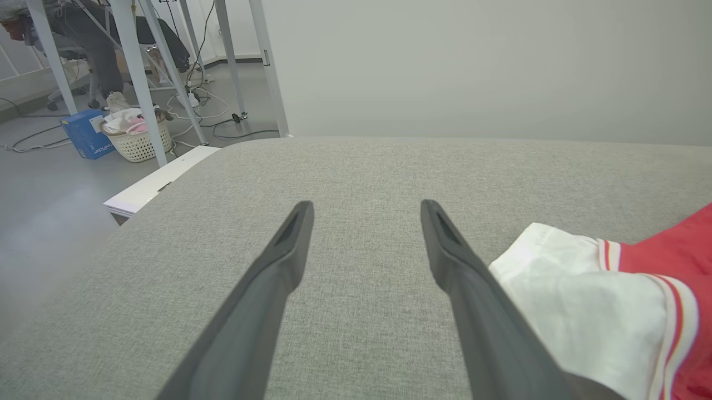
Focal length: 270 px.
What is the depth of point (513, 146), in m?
0.387
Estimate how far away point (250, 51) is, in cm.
275.0
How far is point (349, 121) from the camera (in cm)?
68.7
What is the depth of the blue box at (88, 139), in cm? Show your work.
Real size ≈ 21.4 cm
Opposite edges: (79, 113), (96, 158)
Size in the image = √((96 - 79)² + (158 - 113)²) = 48 px
Depth = focal length × real size / size in the image = 270 × 21.4 / 48 = 120.4 cm
